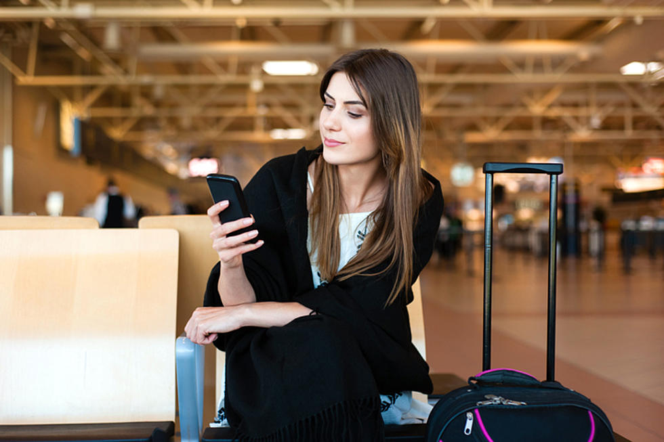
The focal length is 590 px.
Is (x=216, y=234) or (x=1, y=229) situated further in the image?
(x=1, y=229)

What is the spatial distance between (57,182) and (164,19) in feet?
20.4

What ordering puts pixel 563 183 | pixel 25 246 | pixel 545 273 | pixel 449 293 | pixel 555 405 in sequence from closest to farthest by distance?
pixel 555 405 → pixel 25 246 → pixel 449 293 → pixel 545 273 → pixel 563 183

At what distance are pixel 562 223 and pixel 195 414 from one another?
1454 centimetres

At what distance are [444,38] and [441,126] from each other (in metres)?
8.32

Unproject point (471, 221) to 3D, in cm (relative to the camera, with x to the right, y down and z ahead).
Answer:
(566, 0, 2397)

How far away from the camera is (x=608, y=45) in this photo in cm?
1017

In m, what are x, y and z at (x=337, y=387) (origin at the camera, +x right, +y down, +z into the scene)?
(0.01, 0.35, 1.24)

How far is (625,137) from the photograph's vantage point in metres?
18.4

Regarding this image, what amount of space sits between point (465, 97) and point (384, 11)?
8.52 meters

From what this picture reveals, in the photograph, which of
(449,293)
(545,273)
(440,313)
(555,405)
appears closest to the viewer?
(555,405)

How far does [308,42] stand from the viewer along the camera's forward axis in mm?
12555

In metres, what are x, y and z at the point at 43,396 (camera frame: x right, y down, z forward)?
(-0.81, 0.50, 1.66)

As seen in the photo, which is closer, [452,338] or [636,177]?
[452,338]

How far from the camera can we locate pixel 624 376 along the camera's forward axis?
3.19 meters

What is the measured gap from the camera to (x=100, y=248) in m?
1.78

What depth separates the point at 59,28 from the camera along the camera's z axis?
31.0 feet

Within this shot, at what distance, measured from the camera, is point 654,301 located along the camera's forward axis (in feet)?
20.1

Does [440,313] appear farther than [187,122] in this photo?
No

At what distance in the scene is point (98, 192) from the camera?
15.6 m

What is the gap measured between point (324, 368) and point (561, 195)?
14979 millimetres

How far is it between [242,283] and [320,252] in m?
0.22

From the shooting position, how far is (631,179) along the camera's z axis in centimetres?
1927
